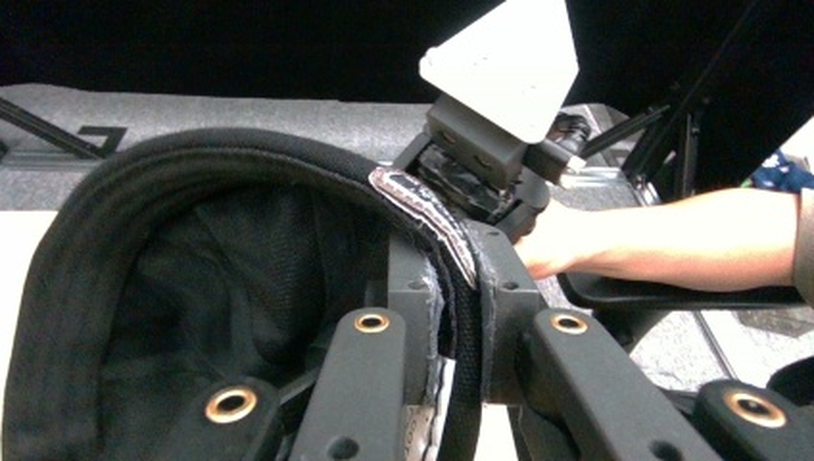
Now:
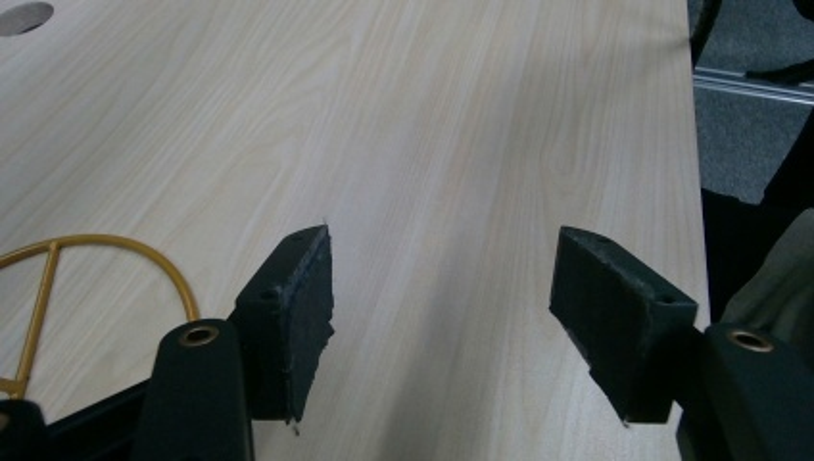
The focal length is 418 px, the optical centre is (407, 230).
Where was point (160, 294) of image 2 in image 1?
out of view
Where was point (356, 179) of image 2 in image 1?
out of view
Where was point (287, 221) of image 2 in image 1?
out of view
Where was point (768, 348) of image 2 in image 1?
on the gripper
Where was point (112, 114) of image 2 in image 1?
out of view
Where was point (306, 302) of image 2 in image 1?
on the gripper
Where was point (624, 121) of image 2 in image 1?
out of view
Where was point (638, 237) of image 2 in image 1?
out of view
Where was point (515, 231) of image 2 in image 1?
out of view
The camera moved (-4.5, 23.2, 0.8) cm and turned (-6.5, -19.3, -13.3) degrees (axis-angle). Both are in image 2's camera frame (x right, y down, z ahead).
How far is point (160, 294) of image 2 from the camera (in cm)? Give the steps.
In image 1: out of view, so can't triangulate
Estimated depth: about 20.4 cm
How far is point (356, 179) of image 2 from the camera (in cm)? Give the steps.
In image 1: out of view, so can't triangulate
Estimated depth: about 23.7 cm
